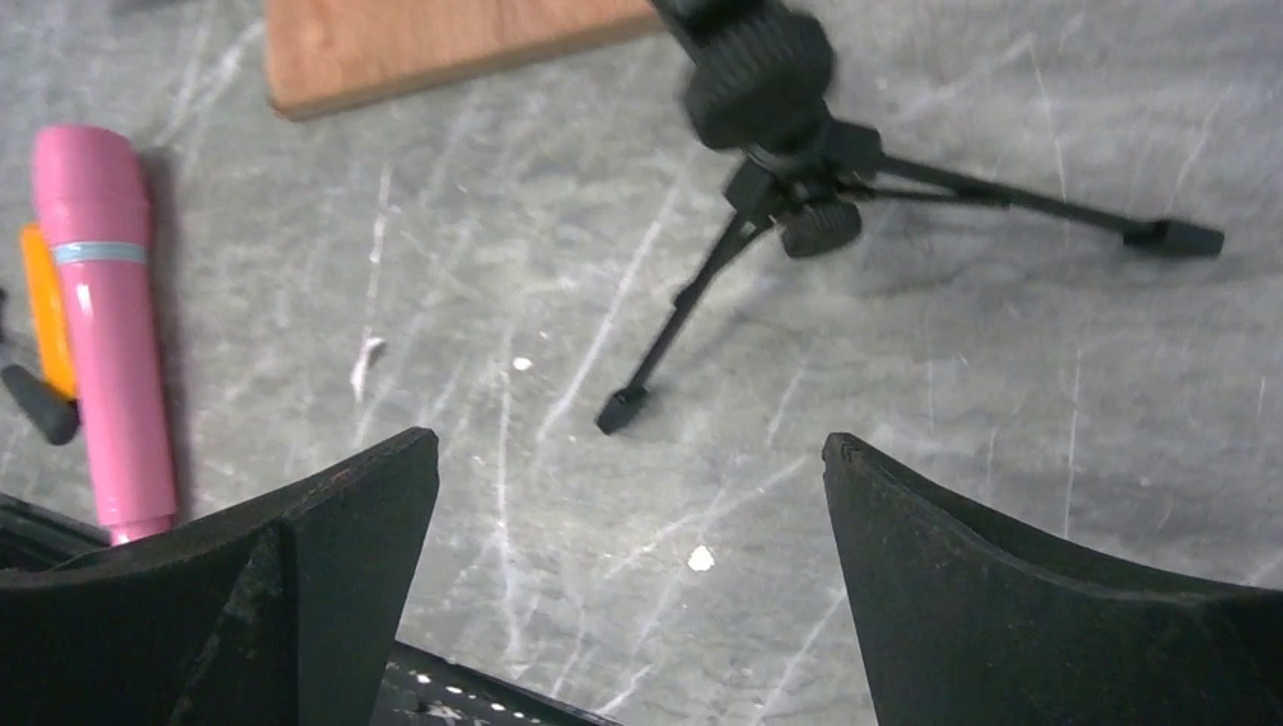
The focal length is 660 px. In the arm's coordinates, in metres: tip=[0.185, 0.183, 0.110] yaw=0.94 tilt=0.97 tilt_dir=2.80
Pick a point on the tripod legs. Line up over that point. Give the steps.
Tripod legs: at (622, 407)
Spot straight below the gripper: (740, 421)
Gap right in the image ≈ -0.041 m
Gap up in the image ≈ 0.005 m
Image right, in the arm's axes = (cos(yaw), sin(yaw)) = (cos(0.94), sin(0.94)) = (0.590, 0.808)
Image up, in the arm's axes = (-sin(yaw), cos(yaw)) = (-0.808, 0.590)
Move = gap right × image right + gap up × image up = -0.041 × (0.590, 0.808) + 0.005 × (-0.808, 0.590) = (-0.028, -0.030) m
Goal = tip + move = (0.185, 0.183) + (-0.028, -0.030) = (0.157, 0.153) m
Length of the move = √((-0.028)² + (-0.030)²) = 0.041 m
Lined up before moving (within 0.02 m)? 0.041 ≥ 0.02, so no
